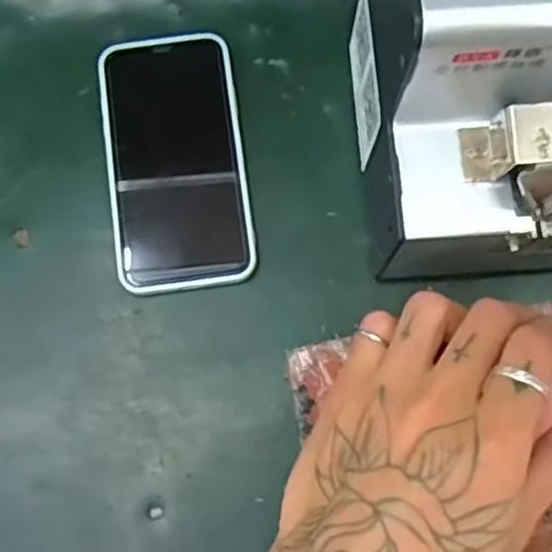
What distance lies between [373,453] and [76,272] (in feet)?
0.63

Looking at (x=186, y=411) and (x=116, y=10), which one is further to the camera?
(x=116, y=10)

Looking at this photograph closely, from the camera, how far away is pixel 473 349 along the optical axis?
275 millimetres

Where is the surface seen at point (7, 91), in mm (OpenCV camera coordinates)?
(-155, -107, 401)

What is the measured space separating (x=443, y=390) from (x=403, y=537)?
0.185ft

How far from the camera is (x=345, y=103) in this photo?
1.325ft

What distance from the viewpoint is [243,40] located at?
41.0cm

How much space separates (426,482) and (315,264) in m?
0.15

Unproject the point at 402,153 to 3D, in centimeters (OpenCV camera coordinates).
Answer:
(5.6, -5.4, 31.0)

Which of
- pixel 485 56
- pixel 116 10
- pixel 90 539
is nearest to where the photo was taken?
pixel 485 56

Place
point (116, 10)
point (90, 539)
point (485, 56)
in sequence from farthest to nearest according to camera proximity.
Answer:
point (116, 10) > point (90, 539) > point (485, 56)

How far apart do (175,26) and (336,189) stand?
0.447ft

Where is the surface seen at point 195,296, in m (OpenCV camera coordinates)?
(-0.043, 0.011, 0.370)

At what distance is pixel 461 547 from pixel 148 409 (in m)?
0.18

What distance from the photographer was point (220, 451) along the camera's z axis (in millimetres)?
360

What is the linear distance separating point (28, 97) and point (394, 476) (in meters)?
0.29

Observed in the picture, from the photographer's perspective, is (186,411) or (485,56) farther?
(186,411)

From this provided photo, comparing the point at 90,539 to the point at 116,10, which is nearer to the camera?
the point at 90,539

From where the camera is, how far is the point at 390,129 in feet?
1.02

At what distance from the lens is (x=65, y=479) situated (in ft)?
1.18

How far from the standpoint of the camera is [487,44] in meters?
0.26

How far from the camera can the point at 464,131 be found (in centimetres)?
31.1

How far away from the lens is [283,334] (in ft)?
1.21
